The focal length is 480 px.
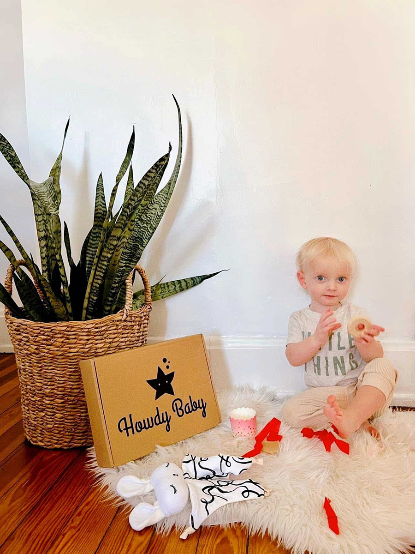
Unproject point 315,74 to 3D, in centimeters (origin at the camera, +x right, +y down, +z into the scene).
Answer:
(36, -68, 161)

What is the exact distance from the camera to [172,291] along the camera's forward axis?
1.64 m

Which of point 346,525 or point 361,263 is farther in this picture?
point 361,263

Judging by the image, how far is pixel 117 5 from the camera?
5.44ft

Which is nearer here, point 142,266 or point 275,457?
point 275,457

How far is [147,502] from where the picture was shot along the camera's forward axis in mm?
1100

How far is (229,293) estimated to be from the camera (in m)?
1.74

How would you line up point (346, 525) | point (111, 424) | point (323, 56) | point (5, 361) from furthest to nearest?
point (5, 361)
point (323, 56)
point (111, 424)
point (346, 525)

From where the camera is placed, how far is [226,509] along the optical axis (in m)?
1.05

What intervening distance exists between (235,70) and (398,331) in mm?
1064

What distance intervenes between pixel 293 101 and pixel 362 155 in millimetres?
296

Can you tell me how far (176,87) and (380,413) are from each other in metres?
1.27

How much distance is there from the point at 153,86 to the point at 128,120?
0.48 feet

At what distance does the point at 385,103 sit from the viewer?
159cm

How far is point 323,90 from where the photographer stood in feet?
5.28

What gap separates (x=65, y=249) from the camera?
1758 mm

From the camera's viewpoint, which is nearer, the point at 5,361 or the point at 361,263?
the point at 361,263

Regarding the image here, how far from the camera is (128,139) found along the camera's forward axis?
1712 mm

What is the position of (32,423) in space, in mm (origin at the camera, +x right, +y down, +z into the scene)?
(-505, 423, 1385)

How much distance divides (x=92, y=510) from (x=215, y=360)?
766 millimetres

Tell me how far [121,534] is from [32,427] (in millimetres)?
518

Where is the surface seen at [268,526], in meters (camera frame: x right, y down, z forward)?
(0.13, 0.52, 1.01)

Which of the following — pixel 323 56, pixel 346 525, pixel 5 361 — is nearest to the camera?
pixel 346 525
